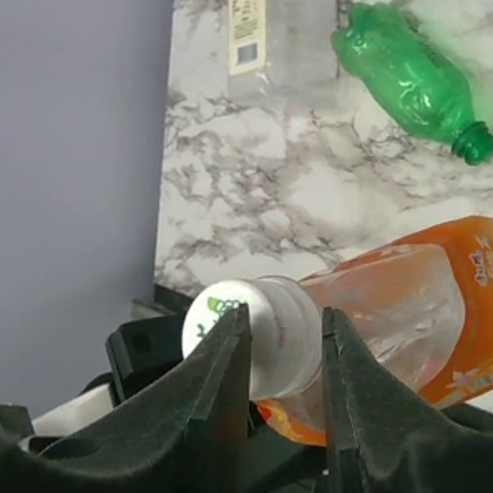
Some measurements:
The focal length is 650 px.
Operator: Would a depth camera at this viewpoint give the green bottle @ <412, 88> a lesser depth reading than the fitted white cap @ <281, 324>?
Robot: No.
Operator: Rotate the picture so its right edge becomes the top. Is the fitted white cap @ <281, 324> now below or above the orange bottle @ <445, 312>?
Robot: Below.
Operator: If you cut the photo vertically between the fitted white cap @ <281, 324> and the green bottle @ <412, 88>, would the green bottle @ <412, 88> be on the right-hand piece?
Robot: Yes.
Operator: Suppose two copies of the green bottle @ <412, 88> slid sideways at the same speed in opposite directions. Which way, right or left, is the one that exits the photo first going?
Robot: Right.
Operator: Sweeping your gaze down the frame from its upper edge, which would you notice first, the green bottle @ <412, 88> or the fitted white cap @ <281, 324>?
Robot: The green bottle.
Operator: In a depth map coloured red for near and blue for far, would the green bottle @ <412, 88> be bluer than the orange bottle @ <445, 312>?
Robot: Yes.
